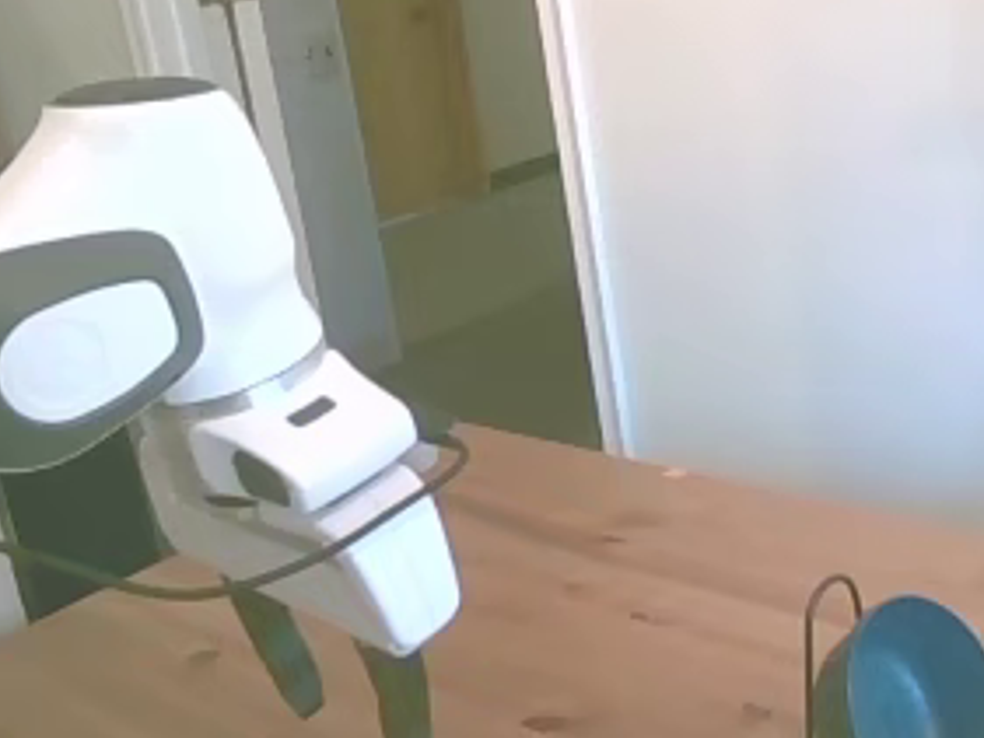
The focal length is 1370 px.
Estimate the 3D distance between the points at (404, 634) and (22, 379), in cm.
19.4
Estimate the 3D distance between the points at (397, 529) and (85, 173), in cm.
19.4
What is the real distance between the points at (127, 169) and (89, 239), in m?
0.035
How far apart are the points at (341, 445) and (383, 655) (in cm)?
11.9
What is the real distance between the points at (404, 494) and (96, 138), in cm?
19.4
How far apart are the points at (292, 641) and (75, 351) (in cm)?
26.3
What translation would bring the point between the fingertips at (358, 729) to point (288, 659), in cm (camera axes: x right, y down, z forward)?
-3.9, -3.3, 1.1
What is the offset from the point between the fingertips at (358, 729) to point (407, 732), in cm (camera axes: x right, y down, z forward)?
3.3, -1.2, -4.1
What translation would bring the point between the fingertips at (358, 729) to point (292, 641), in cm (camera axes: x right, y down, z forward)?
-3.7, -4.2, 1.2
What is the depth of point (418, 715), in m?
0.665
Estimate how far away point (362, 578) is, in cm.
58.1
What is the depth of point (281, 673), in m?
0.712
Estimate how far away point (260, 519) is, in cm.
63.8
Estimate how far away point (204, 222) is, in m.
0.562
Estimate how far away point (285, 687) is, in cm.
71.5
